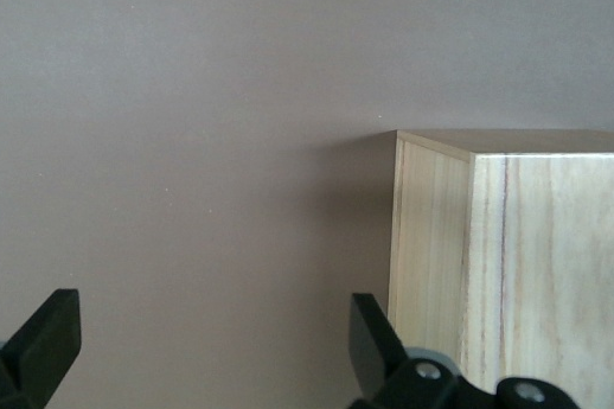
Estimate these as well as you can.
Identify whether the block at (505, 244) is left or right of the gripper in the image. Right, I think.
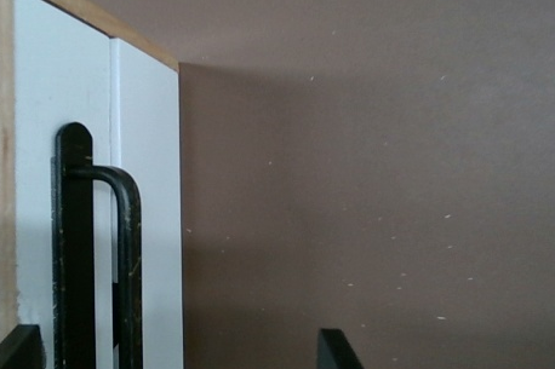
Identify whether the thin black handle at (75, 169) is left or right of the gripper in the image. Left, I think.
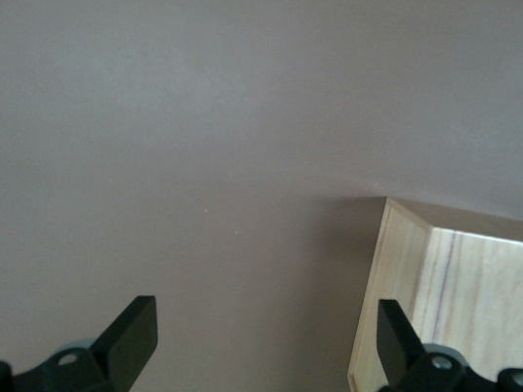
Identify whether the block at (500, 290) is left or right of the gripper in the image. Right, I think.
